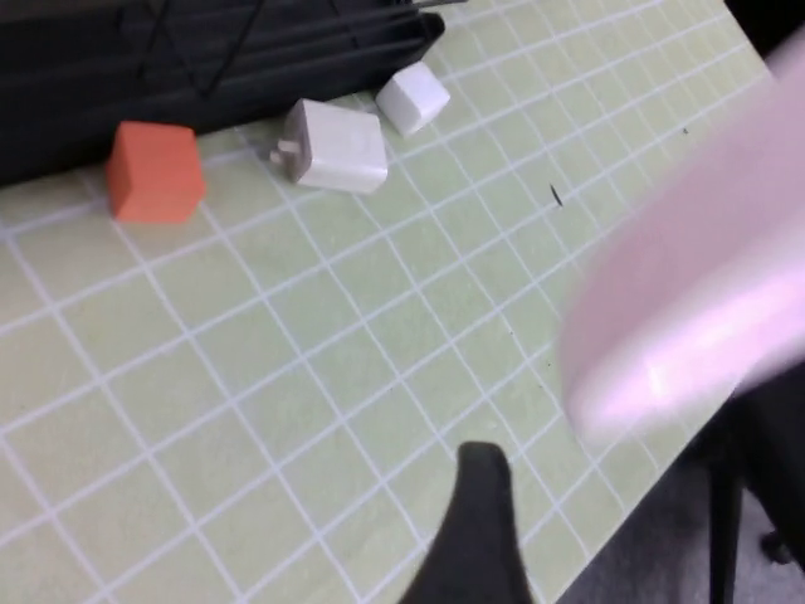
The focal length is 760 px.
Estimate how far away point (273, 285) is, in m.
0.420
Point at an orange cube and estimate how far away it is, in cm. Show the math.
Pixel: (155, 170)
Endpoints: (155, 123), (155, 223)
Apparent span = 223 - 123 = 100 px
Real span ≈ 5.0 cm
Distance = focal length × real span / apparent span = 760 × 5.0 / 100 = 38.0 cm
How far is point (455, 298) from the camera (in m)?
0.488
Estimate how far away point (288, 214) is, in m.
0.444
